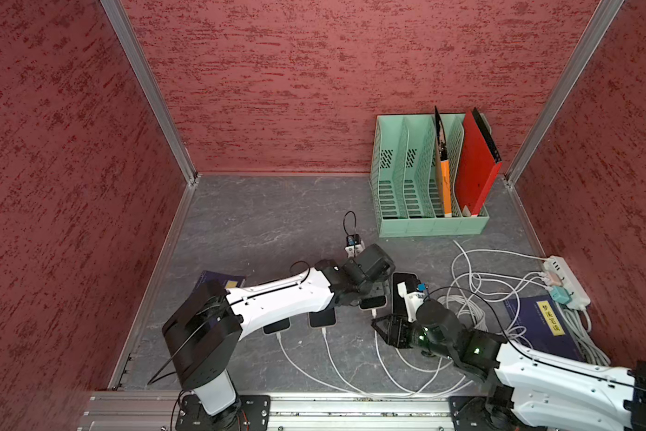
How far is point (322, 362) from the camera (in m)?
0.83
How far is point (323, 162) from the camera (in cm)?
123.1
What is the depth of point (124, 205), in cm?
89.3
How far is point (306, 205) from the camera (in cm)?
115.0
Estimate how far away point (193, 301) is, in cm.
47.3
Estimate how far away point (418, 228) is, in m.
1.04
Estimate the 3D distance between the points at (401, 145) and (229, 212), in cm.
60.8
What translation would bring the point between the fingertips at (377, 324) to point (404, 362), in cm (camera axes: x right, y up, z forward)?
6.7, -9.9, 1.4
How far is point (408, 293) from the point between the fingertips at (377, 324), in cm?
12.1
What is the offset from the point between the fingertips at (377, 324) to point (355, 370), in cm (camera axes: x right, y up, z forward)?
-5.1, -11.6, 1.1
